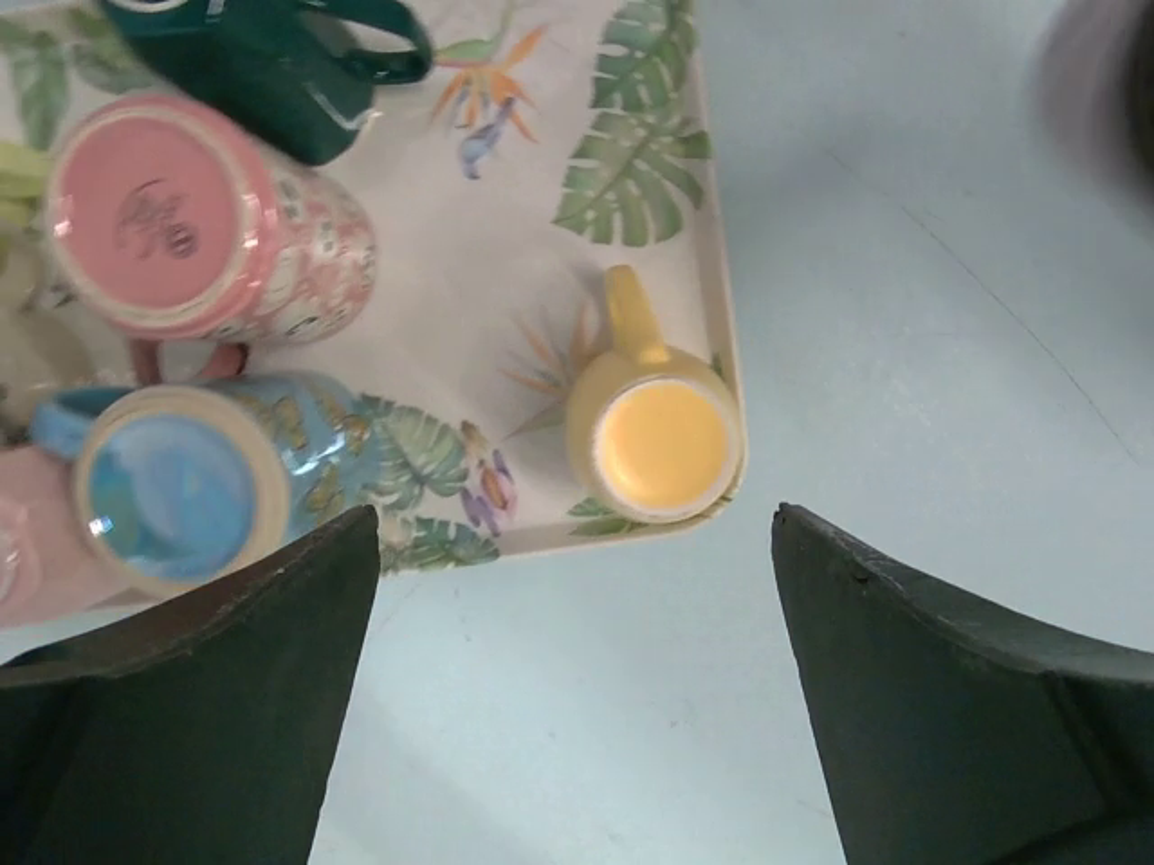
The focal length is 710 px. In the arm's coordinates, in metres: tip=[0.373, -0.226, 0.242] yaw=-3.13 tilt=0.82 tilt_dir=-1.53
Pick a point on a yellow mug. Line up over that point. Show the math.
Yellow mug: at (655, 442)
Where the gripper would land: (590, 465)
Offset right in the picture ≈ 0.024 m
Offset up in the picture ≈ 0.009 m
Picture right, in the arm's axes = (cos(yaw), sin(yaw)) = (cos(-3.13), sin(-3.13)) = (-1.000, -0.012)
Picture up, in the arm's axes = (-sin(yaw), cos(yaw)) = (0.012, -1.000)
Move = offset right * picture right + offset up * picture up = 0.024 * (-1.000, -0.012) + 0.009 * (0.012, -1.000) = (-0.024, -0.009) m
New position = tip + move = (0.373, -0.226) + (-0.024, -0.009) = (0.349, -0.235) m
Length of the move = sqrt((-0.024)^2 + (-0.009)^2) = 0.026 m
Lined up to begin with (within 0.02 m)? 0.026 >= 0.02, so no
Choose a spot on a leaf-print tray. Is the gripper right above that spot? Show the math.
Leaf-print tray: at (543, 163)
Where the gripper would land: (590, 465)
Offset right in the picture ≈ -0.024 m
Offset up in the picture ≈ 0.144 m
Picture right, in the arm's axes = (cos(yaw), sin(yaw)) = (cos(-3.13), sin(-3.13)) = (-1.000, -0.012)
Picture up, in the arm's axes = (-sin(yaw), cos(yaw)) = (0.012, -1.000)
Move = offset right * picture right + offset up * picture up = -0.024 * (-1.000, -0.012) + 0.144 * (0.012, -1.000) = (0.026, -0.144) m
New position = tip + move = (0.373, -0.226) + (0.026, -0.144) = (0.399, -0.370) m
Length of the move = sqrt(0.026^2 + (-0.144)^2) = 0.146 m
Lined up (within 0.02 m)? 0.146 >= 0.02, so no
